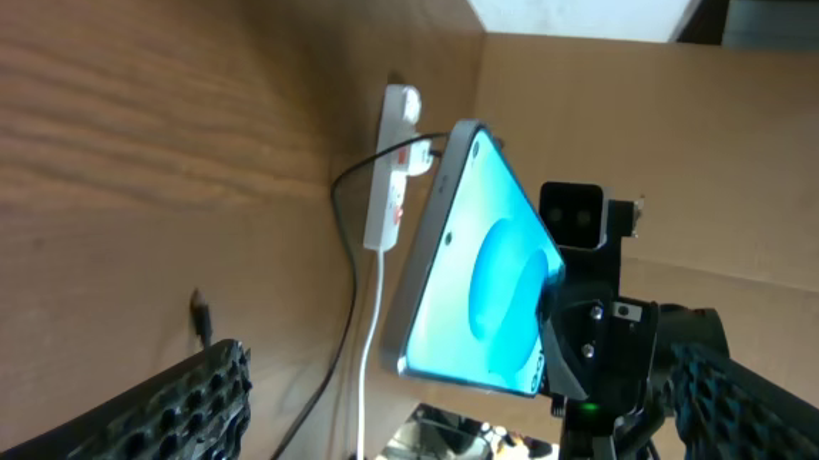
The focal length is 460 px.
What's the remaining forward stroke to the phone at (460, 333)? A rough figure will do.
around 3 centimetres
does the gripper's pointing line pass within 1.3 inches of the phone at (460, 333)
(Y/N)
Y
